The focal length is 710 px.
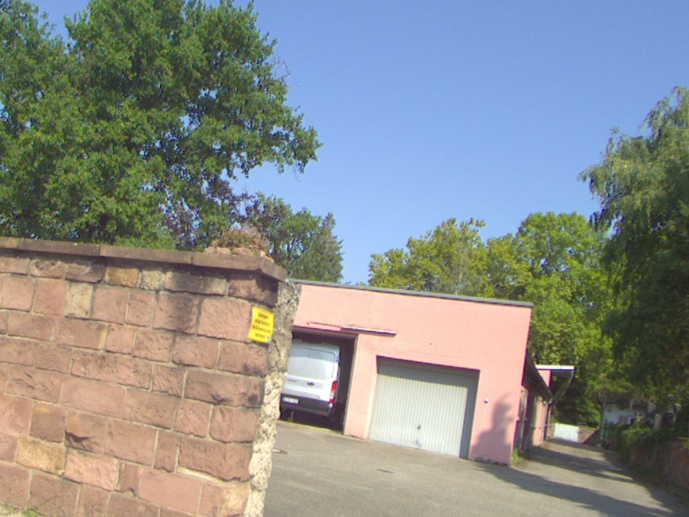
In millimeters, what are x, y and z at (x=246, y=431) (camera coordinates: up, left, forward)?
(-1083, 632, 4529)

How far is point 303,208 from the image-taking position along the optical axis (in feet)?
201

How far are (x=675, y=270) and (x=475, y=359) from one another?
250 inches

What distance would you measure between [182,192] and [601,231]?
673 inches

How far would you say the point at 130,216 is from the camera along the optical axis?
24243 mm

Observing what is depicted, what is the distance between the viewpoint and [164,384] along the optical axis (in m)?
4.56

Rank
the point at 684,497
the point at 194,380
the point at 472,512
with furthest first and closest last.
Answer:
the point at 684,497 → the point at 472,512 → the point at 194,380

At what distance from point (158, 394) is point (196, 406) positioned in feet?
0.98

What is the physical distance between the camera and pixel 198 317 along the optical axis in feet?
15.1

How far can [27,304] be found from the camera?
16.6 ft

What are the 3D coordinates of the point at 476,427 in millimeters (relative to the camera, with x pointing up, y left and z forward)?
(-4248, -3358, 19020)

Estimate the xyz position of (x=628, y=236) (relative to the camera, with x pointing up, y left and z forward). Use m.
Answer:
(0.63, -9.79, 27.65)

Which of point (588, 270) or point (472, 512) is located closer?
point (472, 512)

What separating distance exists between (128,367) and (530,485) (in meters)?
12.4

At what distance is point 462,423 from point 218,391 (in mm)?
16004

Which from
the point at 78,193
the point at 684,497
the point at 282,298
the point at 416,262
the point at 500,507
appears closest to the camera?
the point at 282,298

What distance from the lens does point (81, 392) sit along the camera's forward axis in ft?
15.6

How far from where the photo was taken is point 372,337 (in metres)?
20.2

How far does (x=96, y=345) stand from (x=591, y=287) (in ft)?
260

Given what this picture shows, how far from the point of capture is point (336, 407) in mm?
20997

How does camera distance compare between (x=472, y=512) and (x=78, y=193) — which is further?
(x=78, y=193)

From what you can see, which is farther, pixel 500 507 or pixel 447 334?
pixel 447 334

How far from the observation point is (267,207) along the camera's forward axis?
5178 centimetres
